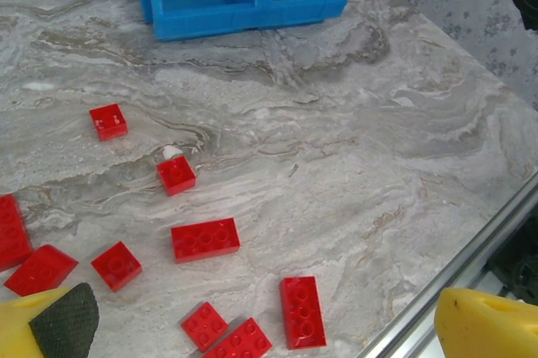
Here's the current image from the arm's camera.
Which half of the photo, right or left, would you crop off to keep the red lego located at (5, 240)?
Right
If x were measured rightward from the left edge, which of the red lego located at (5, 240) and the image centre would have the higher x, the centre or the object?
The centre
